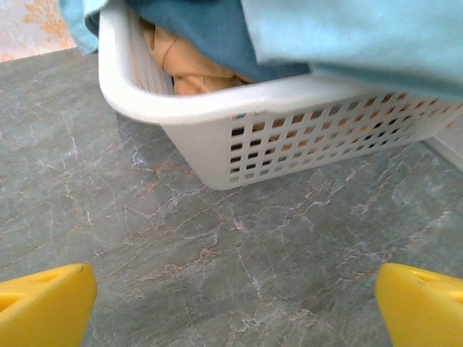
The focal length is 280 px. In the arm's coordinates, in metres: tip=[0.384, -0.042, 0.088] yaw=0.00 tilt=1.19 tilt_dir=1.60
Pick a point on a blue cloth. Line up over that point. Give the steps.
Blue cloth: at (401, 45)
Going straight down, the gripper lands at: (244, 331)
Error right in the image ≈ 0.056 m
Error up in the image ≈ 0.054 m
Image right, in the arm's axes = (cos(yaw), sin(yaw)) = (cos(0.00), sin(0.00)) = (1.000, 0.000)
Image up, in the arm's axes = (-sin(yaw), cos(yaw)) = (0.000, 1.000)
Move = error right × image right + error up × image up = 0.056 × (1.000, 0.000) + 0.054 × (0.000, 1.000) = (0.056, 0.054) m
Target = tip + move = (0.384, -0.042) + (0.056, 0.054) = (0.440, 0.012) m
Distance to move = √(0.056² + 0.054²) = 0.078 m
Lined up before the move (within 0.02 m)? 0.078 ≥ 0.02, so no
